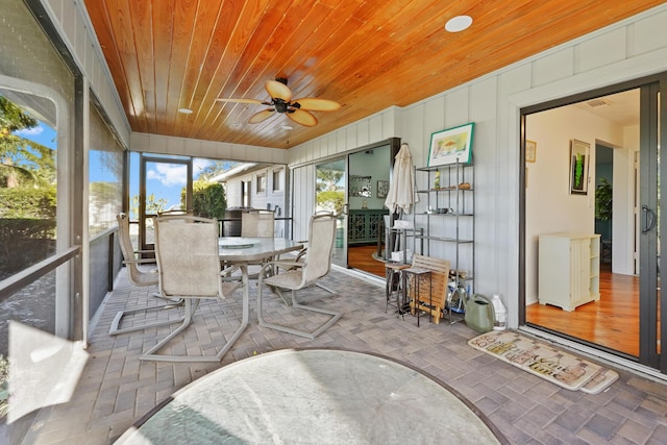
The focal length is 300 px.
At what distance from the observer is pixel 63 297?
2146mm

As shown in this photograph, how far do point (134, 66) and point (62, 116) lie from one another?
1341 millimetres

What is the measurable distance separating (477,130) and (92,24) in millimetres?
3611

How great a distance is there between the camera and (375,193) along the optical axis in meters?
8.75

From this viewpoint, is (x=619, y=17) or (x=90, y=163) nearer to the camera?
(x=619, y=17)

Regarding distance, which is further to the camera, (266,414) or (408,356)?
(408,356)

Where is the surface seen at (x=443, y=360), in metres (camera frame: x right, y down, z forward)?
(0.83, 1.04, 2.28)

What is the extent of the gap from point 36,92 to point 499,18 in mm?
3019

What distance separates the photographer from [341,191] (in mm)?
5777

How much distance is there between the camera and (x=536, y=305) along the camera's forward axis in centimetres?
366

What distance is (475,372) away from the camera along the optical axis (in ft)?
6.92

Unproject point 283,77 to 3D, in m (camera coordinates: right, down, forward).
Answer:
(-0.53, -1.56, 3.27)

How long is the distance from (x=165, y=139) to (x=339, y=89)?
4.27 m

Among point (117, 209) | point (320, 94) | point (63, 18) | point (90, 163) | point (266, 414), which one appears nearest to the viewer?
point (266, 414)

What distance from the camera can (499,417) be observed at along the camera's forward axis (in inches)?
65.4

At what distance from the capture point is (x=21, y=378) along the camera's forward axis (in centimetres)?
153

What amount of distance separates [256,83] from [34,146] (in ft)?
7.58

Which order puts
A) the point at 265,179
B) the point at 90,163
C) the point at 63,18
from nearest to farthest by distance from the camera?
the point at 63,18 → the point at 90,163 → the point at 265,179

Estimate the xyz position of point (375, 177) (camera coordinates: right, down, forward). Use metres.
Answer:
(1.22, -1.29, 8.75)

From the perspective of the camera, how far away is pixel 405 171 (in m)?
3.89

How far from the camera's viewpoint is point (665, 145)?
81.4 inches

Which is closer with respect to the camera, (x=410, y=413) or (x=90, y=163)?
(x=410, y=413)

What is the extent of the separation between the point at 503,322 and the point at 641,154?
5.67 ft
